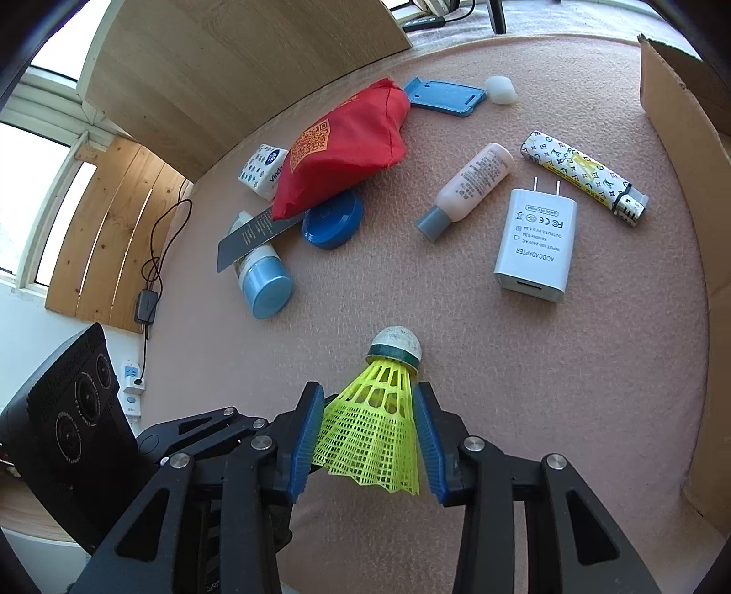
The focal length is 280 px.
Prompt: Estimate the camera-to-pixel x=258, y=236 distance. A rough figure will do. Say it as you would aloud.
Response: twenty-two centimetres

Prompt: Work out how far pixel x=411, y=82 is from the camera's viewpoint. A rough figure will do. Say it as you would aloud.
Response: nineteen centimetres

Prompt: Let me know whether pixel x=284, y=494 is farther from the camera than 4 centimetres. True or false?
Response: true

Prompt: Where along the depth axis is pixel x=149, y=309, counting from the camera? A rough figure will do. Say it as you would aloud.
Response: forty-five centimetres

